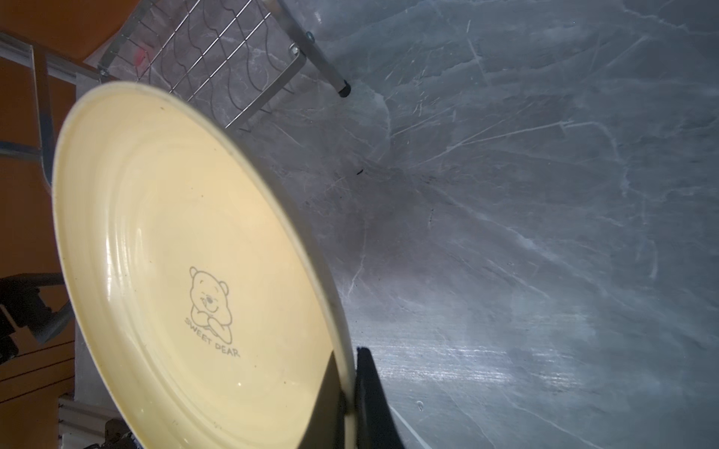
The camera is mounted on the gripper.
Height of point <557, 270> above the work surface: 0 inches
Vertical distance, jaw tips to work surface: 7 inches
